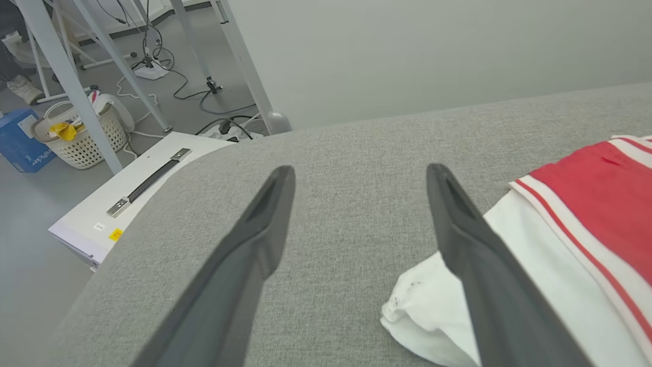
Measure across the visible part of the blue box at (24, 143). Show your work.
True span ≈ 19.0 cm
Endpoints: (4, 116), (42, 167)
Span in pixels = √((42 - 4)² + (167 - 116)²) = 64 px
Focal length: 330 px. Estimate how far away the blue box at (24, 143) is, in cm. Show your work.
Depth = focal length × true span / span in pixels = 330 × 19.0 / 64 = 98.0 cm
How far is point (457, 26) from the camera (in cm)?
48.4
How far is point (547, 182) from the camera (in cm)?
21.1
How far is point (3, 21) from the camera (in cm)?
142.0
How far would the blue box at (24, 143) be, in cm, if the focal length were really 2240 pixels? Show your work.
Depth = focal length × true span / span in pixels = 2240 × 19.0 / 64 = 665.0 cm
